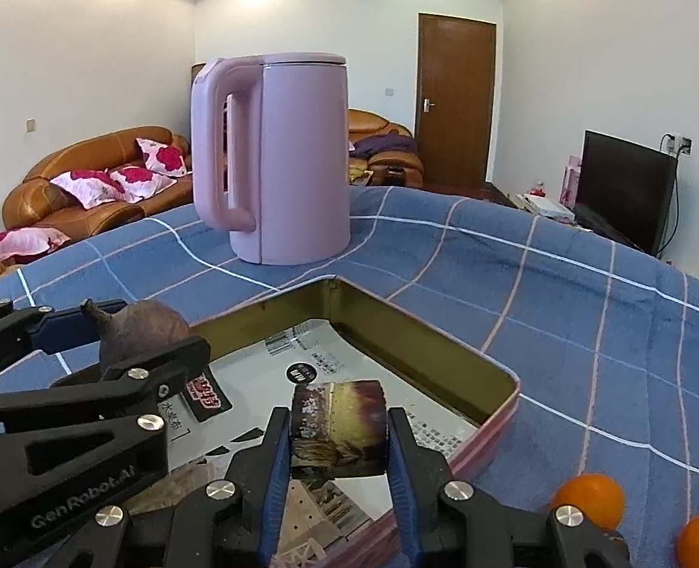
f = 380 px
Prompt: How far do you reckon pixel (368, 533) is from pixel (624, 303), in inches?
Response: 12.3 inches.

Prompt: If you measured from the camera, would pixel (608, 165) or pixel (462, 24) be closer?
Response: Pixel (608, 165).

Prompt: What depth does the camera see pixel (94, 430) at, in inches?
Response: 3.0 inches.

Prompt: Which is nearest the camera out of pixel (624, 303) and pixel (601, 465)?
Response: Pixel (601, 465).

